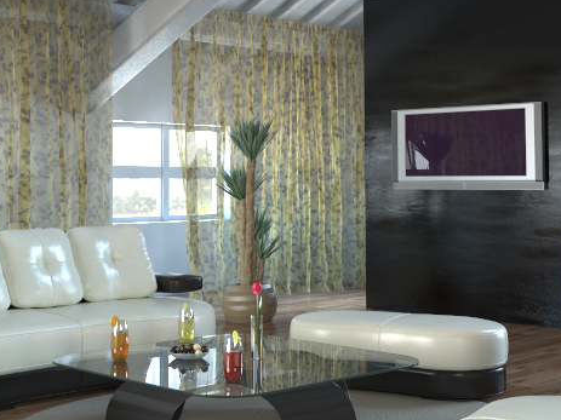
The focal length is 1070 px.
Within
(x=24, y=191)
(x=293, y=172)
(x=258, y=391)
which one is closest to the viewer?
(x=258, y=391)

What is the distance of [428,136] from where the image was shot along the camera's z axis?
8510 mm

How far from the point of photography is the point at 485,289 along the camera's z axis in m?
8.27

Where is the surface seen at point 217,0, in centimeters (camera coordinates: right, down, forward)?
(-49, -162, 821)

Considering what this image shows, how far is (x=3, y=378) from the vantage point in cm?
499

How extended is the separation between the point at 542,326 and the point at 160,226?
12.1 ft

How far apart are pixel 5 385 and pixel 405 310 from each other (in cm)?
440

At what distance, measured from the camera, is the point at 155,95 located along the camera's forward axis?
32.5ft

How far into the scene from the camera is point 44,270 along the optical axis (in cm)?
570

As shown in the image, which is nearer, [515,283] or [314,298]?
[515,283]

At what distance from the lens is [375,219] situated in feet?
29.3

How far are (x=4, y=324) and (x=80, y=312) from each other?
0.52 metres

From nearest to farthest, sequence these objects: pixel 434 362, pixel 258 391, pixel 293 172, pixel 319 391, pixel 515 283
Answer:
pixel 258 391, pixel 319 391, pixel 434 362, pixel 515 283, pixel 293 172

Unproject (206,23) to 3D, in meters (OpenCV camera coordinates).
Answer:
(-1.05, -2.65, 15.11)

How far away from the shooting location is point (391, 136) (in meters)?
8.74

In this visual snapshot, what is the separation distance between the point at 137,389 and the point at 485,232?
178 inches

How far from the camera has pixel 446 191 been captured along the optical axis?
27.8ft

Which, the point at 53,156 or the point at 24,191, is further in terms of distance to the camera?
the point at 24,191

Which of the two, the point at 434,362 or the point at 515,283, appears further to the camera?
the point at 515,283

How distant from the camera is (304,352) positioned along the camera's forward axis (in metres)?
4.77

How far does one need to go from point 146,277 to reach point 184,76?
30.7ft

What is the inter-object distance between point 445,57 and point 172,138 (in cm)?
303

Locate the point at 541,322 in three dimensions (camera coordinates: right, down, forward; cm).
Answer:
(188, 81, 797)
